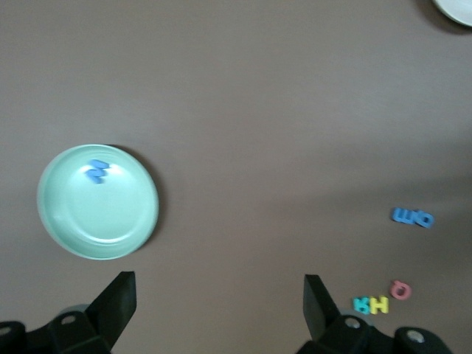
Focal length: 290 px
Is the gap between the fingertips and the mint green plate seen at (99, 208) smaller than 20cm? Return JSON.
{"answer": false}

